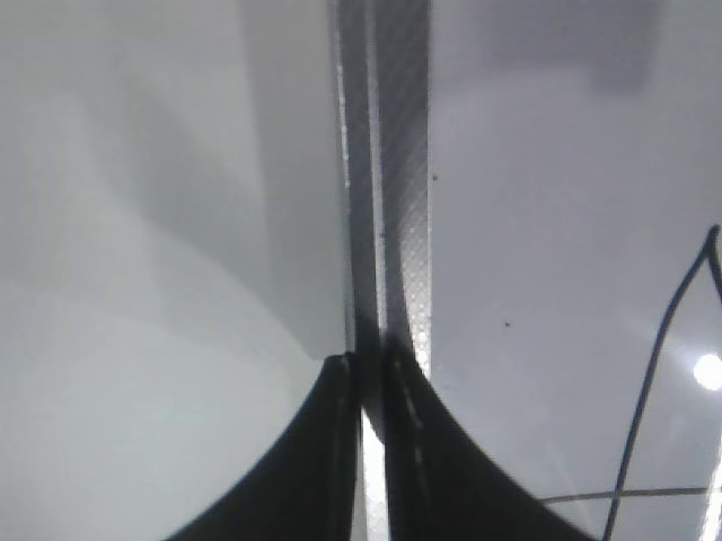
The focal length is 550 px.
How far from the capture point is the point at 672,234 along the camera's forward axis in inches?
5.45

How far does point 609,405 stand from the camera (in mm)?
158

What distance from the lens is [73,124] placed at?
12.1 centimetres

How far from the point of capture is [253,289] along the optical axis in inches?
5.50

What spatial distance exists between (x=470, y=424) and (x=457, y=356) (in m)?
0.023

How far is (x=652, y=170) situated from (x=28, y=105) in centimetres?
14.0

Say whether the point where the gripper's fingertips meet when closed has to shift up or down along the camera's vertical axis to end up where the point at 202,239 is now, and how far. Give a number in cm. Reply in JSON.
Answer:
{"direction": "up", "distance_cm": 3.8}

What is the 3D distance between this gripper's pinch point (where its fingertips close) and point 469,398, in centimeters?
4.2

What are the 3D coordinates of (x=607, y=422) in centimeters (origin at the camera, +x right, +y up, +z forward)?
(7.1, -4.9, 16.1)

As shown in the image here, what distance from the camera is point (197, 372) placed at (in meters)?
0.147

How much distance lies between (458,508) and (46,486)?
0.136 meters

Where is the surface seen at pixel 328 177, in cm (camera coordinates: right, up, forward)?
(-0.8, 1.8, 13.0)

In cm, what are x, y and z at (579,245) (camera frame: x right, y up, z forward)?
(5.3, 0.2, 13.7)

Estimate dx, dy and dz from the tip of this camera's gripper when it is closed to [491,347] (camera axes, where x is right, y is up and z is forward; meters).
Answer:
(0.031, 0.010, 0.026)

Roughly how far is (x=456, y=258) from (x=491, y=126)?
1.26 inches

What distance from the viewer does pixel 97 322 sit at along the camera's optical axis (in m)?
0.138

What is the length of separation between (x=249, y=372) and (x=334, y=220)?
48 mm

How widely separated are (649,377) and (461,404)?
0.175ft

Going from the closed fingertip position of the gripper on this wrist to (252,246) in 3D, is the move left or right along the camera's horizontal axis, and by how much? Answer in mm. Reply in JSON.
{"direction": "left", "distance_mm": 29}

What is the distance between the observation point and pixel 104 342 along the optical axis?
0.140 metres

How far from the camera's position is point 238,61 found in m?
0.120

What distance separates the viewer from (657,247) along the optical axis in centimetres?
13.9
